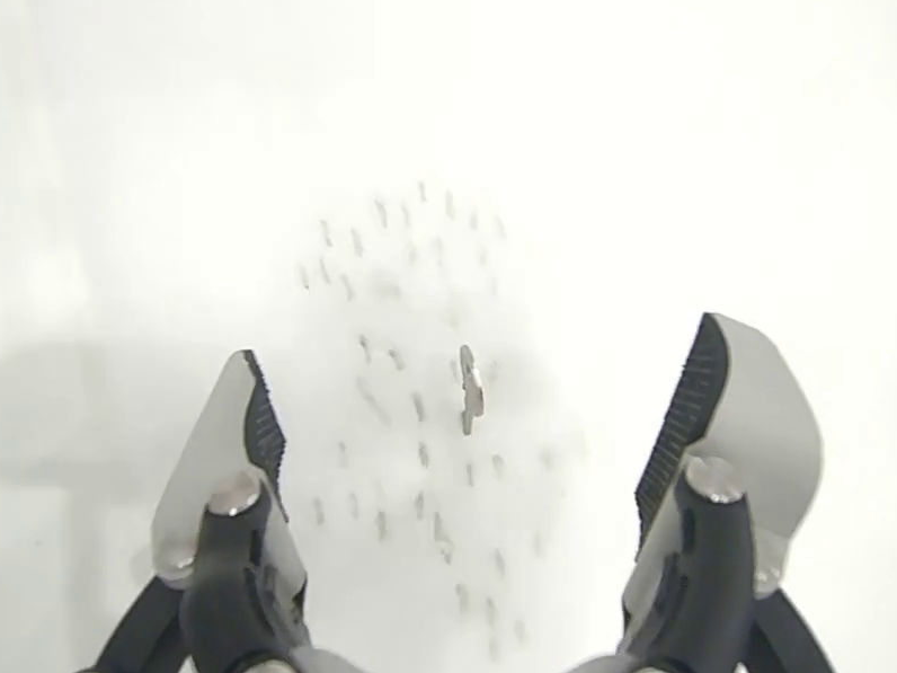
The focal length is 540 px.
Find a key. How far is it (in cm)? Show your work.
Position in the image: (473, 388)
Endpoints: (470, 348), (473, 424)
Size in pixels = √((473 - 470)² + (424 - 348)²) = 76 px
Real size ≈ 2.3 cm
Depth = focal length × real size / size in pixels = 540 × 2.3 / 76 = 16.3 cm
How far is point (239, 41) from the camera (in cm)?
14.9
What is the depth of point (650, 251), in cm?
18.8
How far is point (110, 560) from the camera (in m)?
0.134
